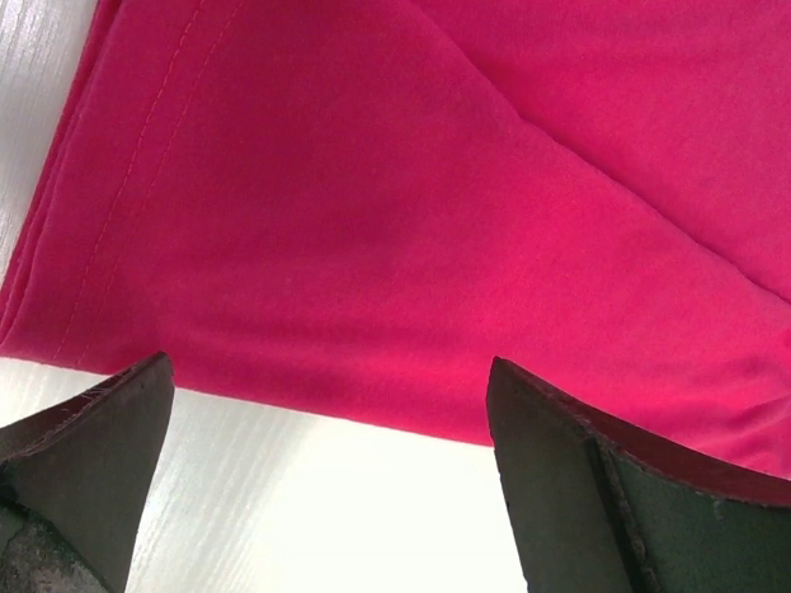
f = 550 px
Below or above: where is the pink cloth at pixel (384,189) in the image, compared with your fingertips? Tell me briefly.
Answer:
In the image, the pink cloth at pixel (384,189) is above the fingertips.
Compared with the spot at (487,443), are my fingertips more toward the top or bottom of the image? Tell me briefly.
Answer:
The fingertips are closer to the top edge than the spot at (487,443).
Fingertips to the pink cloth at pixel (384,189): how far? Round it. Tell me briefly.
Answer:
2 inches away.
